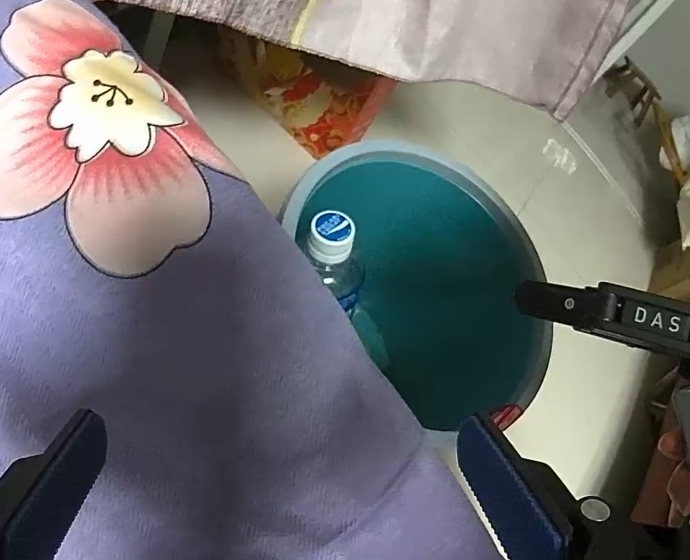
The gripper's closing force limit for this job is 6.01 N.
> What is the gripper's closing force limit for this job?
6.01 N
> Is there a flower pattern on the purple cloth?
Yes, a pink flower
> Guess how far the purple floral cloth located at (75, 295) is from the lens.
14.7 centimetres
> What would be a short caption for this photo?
Plastic bottle in a teal bin beside floral cloth
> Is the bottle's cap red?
No, it's white and blue
